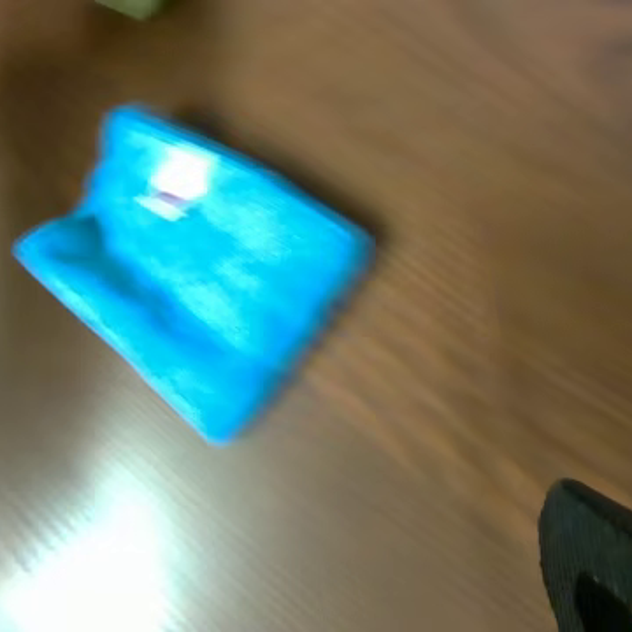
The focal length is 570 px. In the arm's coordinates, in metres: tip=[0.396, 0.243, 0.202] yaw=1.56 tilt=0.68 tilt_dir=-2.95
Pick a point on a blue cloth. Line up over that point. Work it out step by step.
Blue cloth: pixel (202, 264)
Where the gripper would land: (324, 472)
Offset right in the image ≈ -0.058 m
Offset up in the image ≈ 0.103 m
Image right, in the arm's axes = (cos(yaw), sin(yaw)) = (cos(1.56), sin(1.56)) = (0.011, 1.000)
Image up, in the arm's axes = (-sin(yaw), cos(yaw)) = (-1.000, 0.011)
Move = offset right × image right + offset up × image up = -0.058 × (0.011, 1.000) + 0.103 × (-1.000, 0.011) = (-0.104, -0.057) m
New position = tip + move = (0.396, 0.243) + (-0.104, -0.057) = (0.292, 0.186) m
Distance to move = √((-0.104)² + (-0.057)²) = 0.119 m
Lined up already (within 0.02 m)? 0.119 ≥ 0.02, so no
